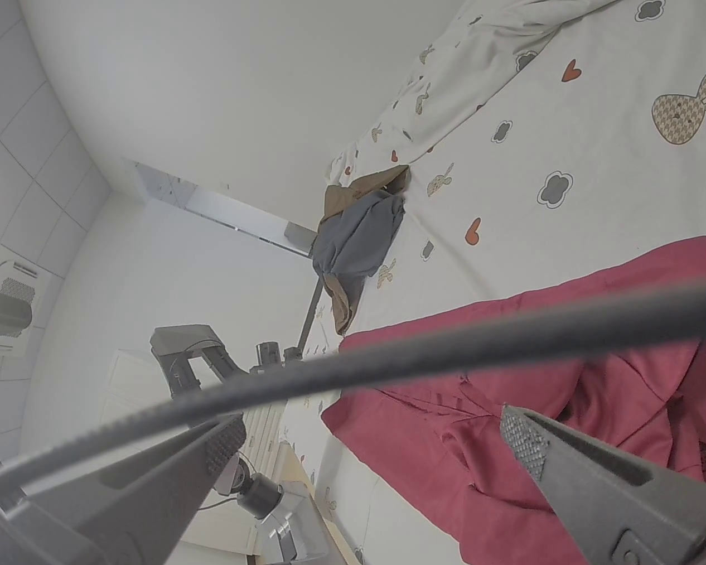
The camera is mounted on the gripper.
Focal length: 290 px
<question>Find the distance between point (365,425) and the camera. Use m. No need to be exact.</question>
<answer>0.5 m</answer>
<question>Straight-line distance, point (281,259) to point (179,264), in m? No need to be exact.</question>
<answer>1.2 m</answer>
<question>Give me the direct distance from point (135,165) to point (365,425). Use m. No need to be exact.</question>
<answer>3.3 m</answer>
